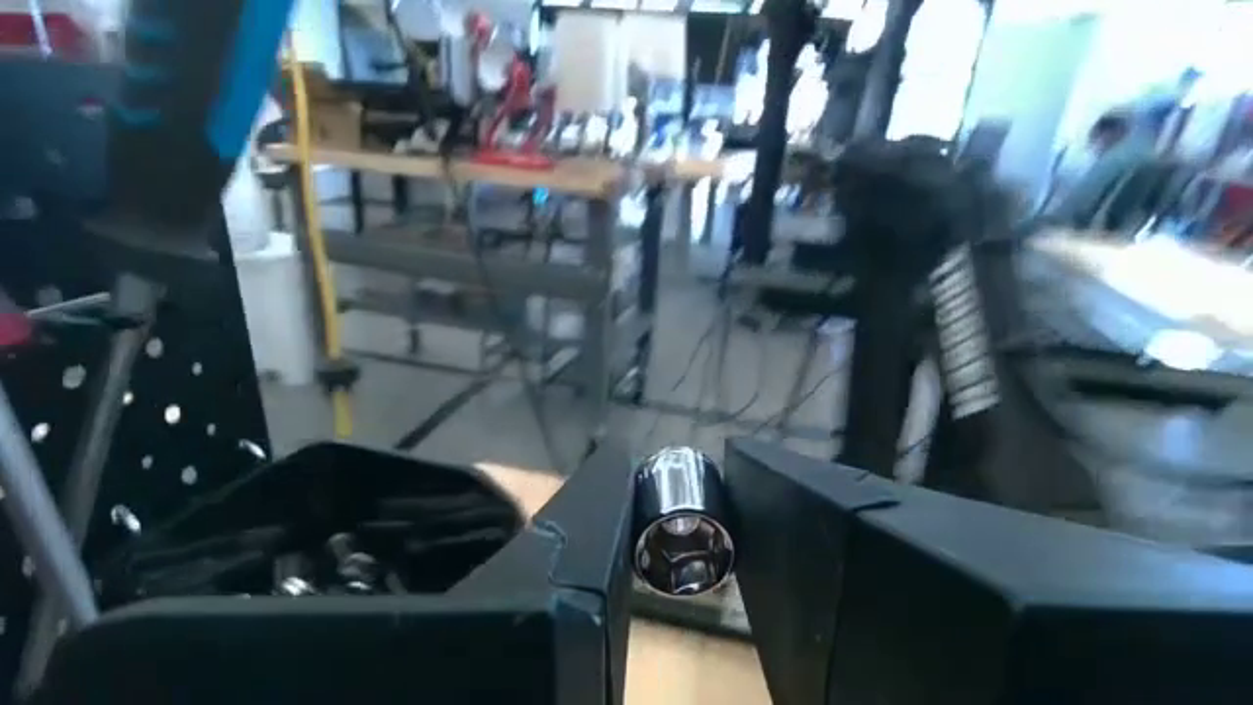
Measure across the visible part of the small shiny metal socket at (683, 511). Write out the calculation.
Actual span ≈ 2.3 cm
Edges: (683, 447), (683, 596)
Span in pixels = 596 - 447 = 149 px
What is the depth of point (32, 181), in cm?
17.3
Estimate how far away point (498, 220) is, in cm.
259.8
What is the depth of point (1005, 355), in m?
0.34
